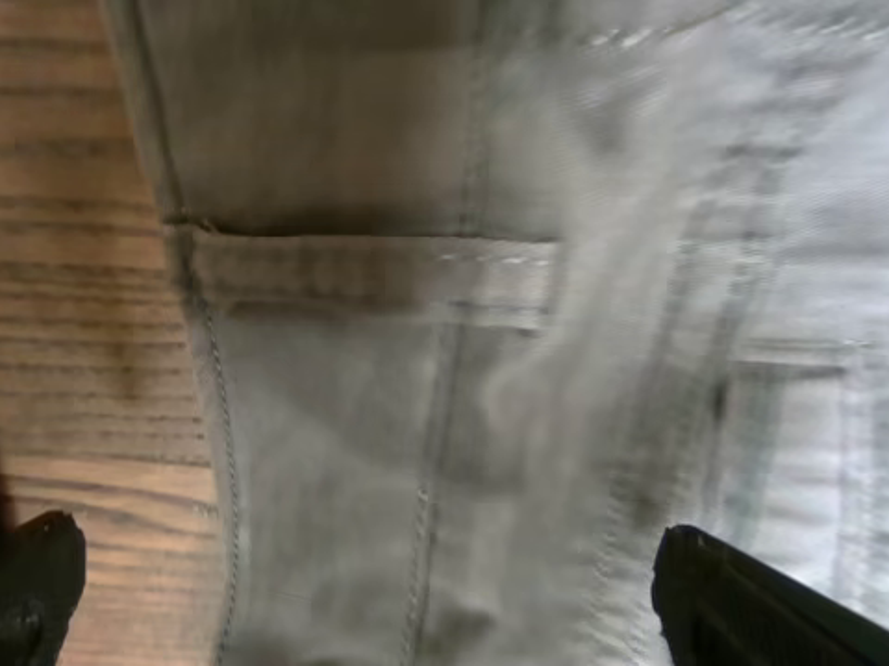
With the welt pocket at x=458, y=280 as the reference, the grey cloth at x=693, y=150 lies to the right in the picture.
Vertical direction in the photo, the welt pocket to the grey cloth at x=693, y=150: up.
